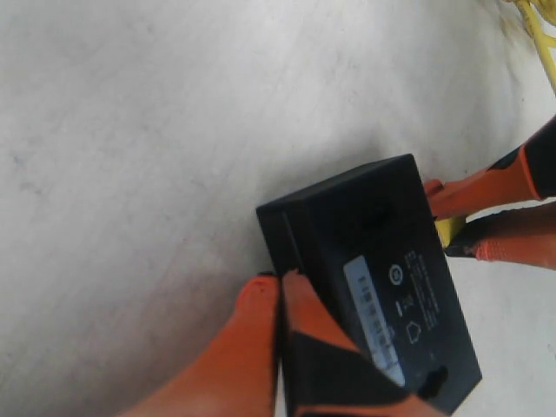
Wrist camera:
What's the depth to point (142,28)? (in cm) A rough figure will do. 12
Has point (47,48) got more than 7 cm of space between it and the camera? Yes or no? yes
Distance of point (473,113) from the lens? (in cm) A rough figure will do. 22
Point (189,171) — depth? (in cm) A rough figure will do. 12
